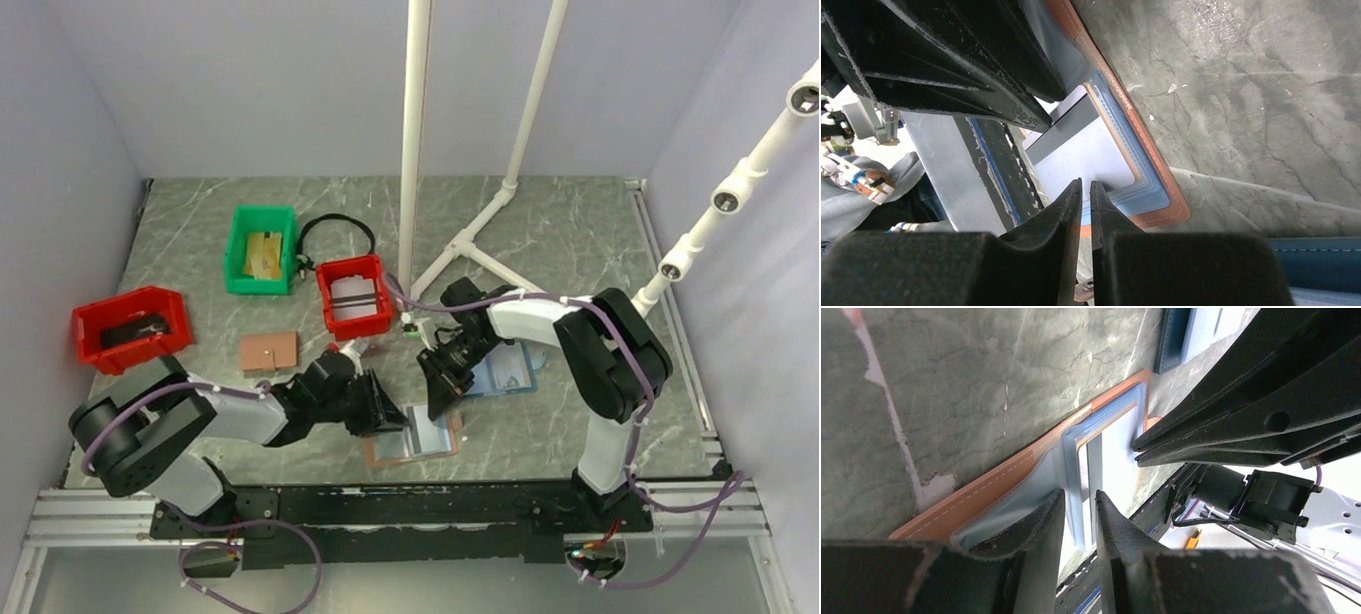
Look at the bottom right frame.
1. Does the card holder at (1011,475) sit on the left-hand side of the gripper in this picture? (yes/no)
Yes
